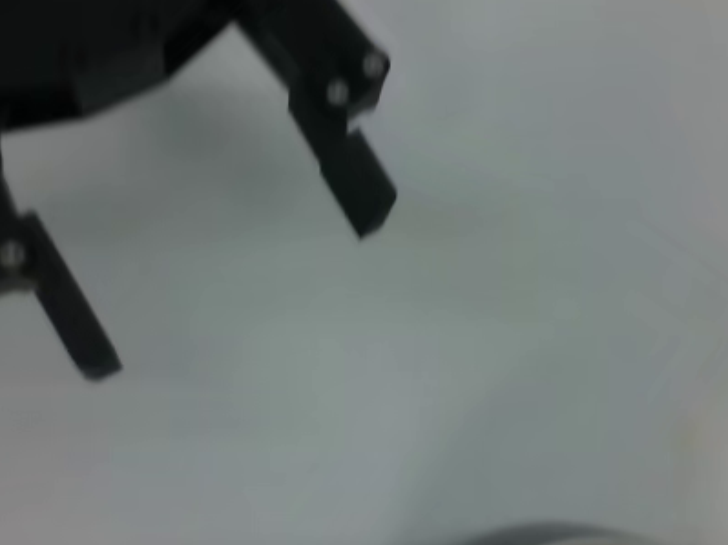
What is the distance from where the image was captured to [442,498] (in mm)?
316

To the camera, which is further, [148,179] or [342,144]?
[148,179]

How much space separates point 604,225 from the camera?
34.0 centimetres

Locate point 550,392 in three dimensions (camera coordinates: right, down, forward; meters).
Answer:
(0.055, 0.036, 0.325)

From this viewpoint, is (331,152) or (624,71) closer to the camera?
(331,152)

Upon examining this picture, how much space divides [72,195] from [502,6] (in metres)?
0.15

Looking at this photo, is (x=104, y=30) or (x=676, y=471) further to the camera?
(x=676, y=471)

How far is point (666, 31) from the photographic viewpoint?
0.36 m

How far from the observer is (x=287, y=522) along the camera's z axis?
312 millimetres

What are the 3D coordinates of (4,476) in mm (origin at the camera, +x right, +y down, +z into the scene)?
(-99, 57, 311)

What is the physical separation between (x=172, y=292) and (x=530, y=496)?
0.12 m

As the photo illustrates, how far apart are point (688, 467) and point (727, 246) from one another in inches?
2.76

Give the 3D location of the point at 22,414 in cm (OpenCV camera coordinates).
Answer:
(-9.6, 4.0, 31.6)

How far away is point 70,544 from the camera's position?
30.7cm

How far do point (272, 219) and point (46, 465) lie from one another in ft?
0.31

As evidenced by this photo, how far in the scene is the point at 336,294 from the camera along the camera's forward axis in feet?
1.08

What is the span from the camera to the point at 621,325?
0.33 metres

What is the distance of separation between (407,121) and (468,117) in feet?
0.06

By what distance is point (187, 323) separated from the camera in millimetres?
326

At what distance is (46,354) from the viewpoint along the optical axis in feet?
1.05

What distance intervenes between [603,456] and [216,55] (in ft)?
0.56
